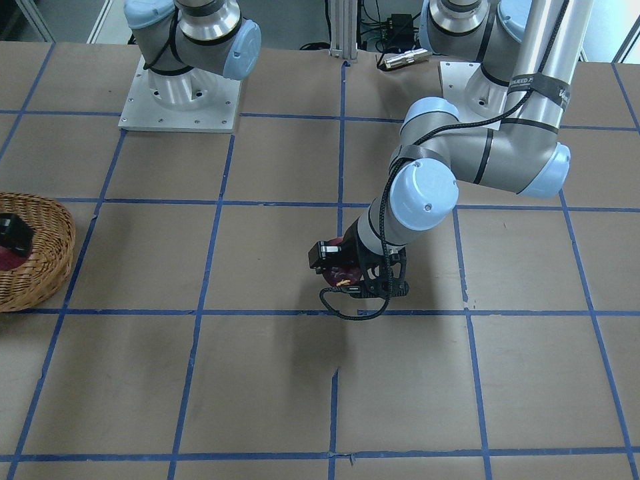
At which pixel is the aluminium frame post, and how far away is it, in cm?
(343, 13), 108.9 cm
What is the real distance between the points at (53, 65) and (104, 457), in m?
0.955
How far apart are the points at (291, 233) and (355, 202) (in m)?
0.149
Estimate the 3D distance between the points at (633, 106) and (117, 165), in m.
1.219
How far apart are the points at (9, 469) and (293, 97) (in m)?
0.882
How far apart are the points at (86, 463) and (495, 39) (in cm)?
104.8
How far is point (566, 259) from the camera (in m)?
0.934
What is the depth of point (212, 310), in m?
0.845
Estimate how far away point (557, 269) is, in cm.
92.0
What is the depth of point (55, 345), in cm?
79.9
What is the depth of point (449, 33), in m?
0.933
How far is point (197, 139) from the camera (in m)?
1.041
